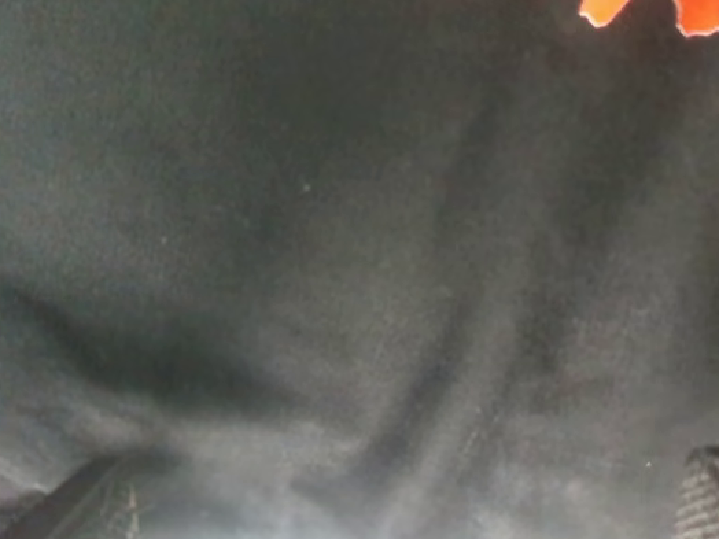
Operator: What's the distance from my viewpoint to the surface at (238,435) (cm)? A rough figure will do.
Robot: 14 cm.
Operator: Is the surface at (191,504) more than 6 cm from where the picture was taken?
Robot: Yes.
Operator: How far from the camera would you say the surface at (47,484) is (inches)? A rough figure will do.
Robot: 6 in.
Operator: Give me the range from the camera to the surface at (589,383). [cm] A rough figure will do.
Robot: 14 cm.
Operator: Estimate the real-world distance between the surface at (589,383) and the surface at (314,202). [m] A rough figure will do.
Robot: 0.05 m.
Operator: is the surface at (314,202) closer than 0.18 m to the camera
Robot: Yes.
